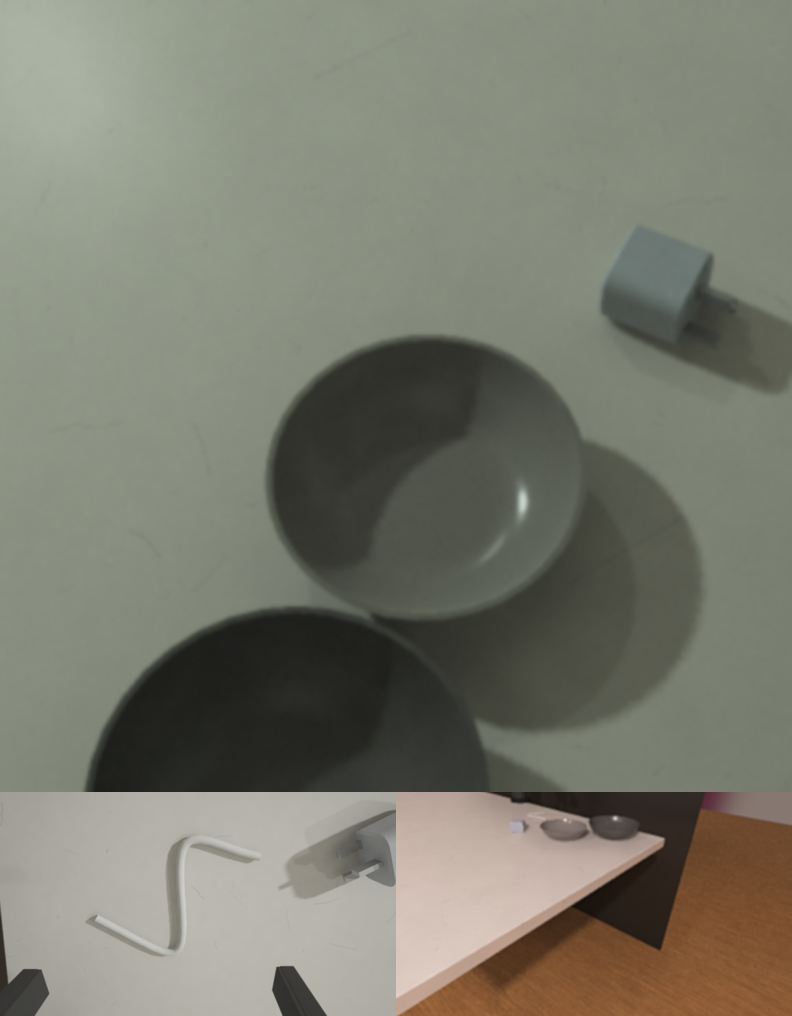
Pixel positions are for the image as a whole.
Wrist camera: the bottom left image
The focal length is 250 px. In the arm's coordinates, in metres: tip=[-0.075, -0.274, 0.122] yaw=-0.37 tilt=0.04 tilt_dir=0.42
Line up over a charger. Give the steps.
Charger: at (374, 851)
Going straight down, the gripper lands at: (171, 882)
Offset right in the image: about 0.145 m
Offset up in the image: about 0.028 m
Image right, in the arm's axes = (cos(yaw), sin(yaw)) = (cos(-0.37), sin(-0.37)) = (0.932, -0.362)
Image up, in the arm's axes = (-sin(yaw), cos(yaw)) = (0.362, 0.932)
Move = offset right * image right + offset up * image up = 0.145 * (0.932, -0.362) + 0.028 * (0.362, 0.932) = (0.145, -0.026) m
Target = tip + move = (-0.075, -0.274) + (0.145, -0.026) = (0.070, -0.300) m
Distance to move = sqrt(0.145^2 + (-0.026)^2) = 0.147 m
Lined up to begin with (within 0.02 m)? 0.147 >= 0.02, so no
